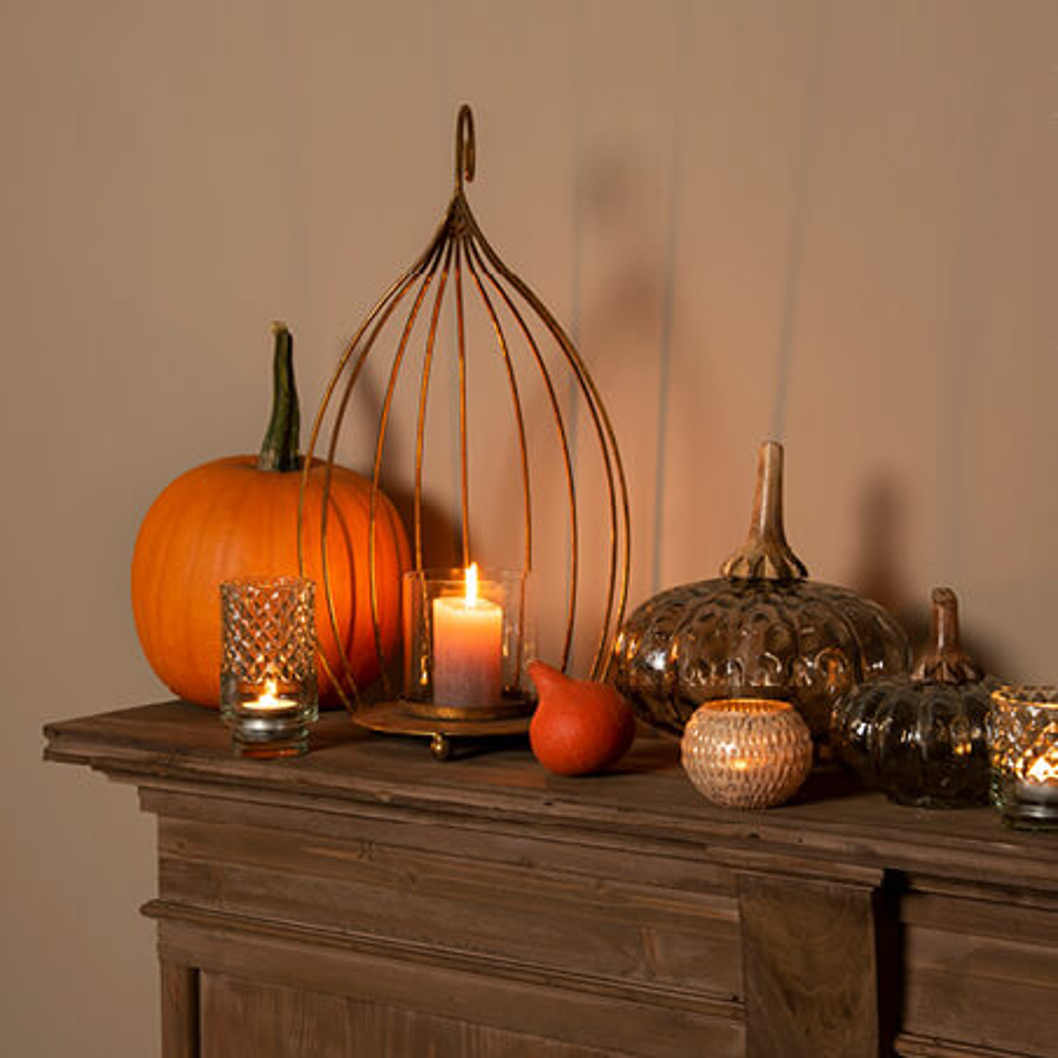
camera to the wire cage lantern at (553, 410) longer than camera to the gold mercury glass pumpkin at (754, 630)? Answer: Yes.
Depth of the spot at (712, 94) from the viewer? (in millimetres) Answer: Around 1570 millimetres.
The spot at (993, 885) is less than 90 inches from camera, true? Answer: Yes.
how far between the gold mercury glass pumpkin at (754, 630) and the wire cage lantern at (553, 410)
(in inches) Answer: Around 11.6 inches.
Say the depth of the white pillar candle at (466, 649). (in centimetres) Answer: Around 148.8 centimetres.
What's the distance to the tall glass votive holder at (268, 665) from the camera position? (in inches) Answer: Around 58.8 inches.
